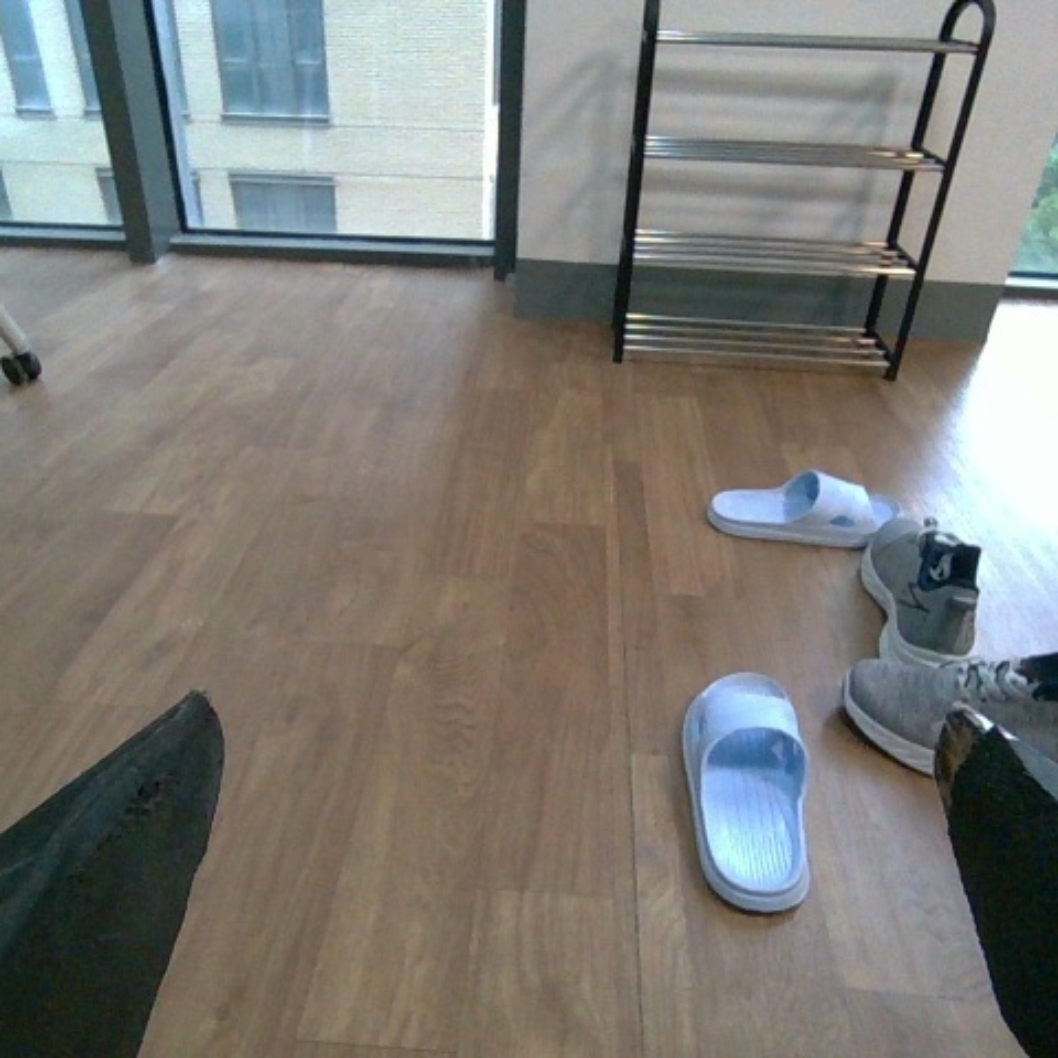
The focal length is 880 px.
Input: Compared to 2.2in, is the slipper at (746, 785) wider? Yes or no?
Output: Yes
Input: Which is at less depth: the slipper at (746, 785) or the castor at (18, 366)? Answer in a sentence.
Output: Of the castor at (18, 366) and the slipper at (746, 785), the one nearer the lens is the slipper.
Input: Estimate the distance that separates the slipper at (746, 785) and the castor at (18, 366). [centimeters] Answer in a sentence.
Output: The Euclidean distance from the slipper at (746, 785) to the castor at (18, 366) measures 136.3cm.
